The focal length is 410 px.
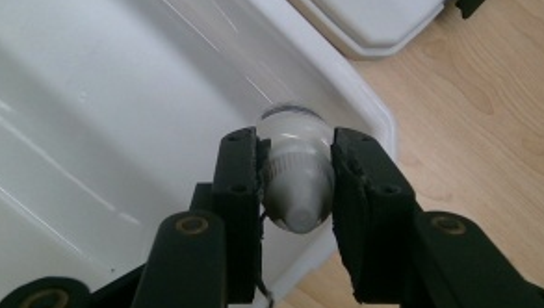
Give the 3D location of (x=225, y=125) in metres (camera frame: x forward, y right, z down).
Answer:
(0.246, -0.028, -0.018)

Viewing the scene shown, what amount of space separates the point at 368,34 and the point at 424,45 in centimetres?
4.9

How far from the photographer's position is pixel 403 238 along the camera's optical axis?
7.8 centimetres

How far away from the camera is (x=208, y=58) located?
0.783 ft

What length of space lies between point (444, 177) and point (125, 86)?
0.209 metres

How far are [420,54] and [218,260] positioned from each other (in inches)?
9.02

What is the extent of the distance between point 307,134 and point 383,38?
0.145m

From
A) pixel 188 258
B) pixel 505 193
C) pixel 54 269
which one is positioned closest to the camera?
pixel 188 258

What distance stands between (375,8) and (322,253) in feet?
0.512

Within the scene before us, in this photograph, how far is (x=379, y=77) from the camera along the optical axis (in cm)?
25.2

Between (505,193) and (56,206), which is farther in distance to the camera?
(505,193)

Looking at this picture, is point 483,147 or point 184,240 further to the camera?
point 483,147

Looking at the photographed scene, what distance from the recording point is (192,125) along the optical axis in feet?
0.800

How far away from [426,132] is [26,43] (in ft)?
0.814

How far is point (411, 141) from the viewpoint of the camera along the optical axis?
26.0 cm

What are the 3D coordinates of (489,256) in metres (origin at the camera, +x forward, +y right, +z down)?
(0.064, 0.034, 0.016)

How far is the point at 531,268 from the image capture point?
0.282 metres

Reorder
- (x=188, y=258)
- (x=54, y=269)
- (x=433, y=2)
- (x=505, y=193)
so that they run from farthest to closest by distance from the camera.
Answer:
(x=505, y=193) → (x=54, y=269) → (x=433, y=2) → (x=188, y=258)

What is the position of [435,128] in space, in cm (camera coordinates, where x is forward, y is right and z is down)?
(26.1, 10.5, -1.6)

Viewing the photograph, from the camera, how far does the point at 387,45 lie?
23.1cm

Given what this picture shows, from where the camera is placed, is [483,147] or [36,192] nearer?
[36,192]

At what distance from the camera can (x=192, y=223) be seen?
7.4 centimetres

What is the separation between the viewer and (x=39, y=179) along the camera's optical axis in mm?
239
